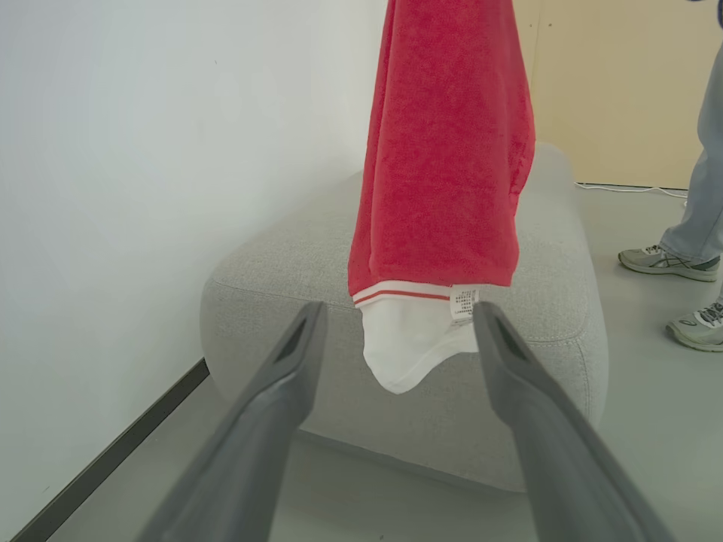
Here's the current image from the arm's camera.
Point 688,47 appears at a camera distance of 126.7cm.
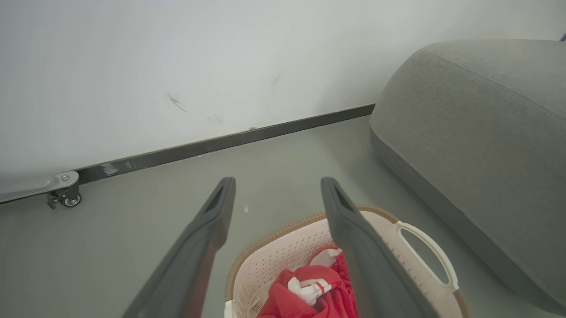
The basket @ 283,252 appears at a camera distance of 33.6cm.
